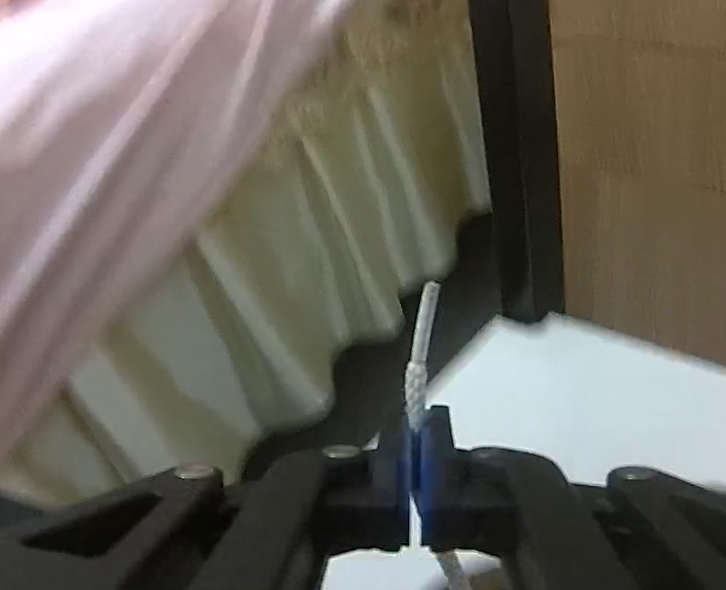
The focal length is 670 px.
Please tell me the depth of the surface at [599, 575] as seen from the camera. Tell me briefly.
Roughly 0.061 m.
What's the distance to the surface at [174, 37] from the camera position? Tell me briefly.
Maybe 0.502 m.
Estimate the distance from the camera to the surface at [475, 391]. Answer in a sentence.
That's 0.328 m.
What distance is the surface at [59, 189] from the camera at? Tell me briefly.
About 0.446 m from the camera.
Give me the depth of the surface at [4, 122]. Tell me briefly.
0.422 m, roughly.
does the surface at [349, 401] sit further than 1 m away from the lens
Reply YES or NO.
NO.
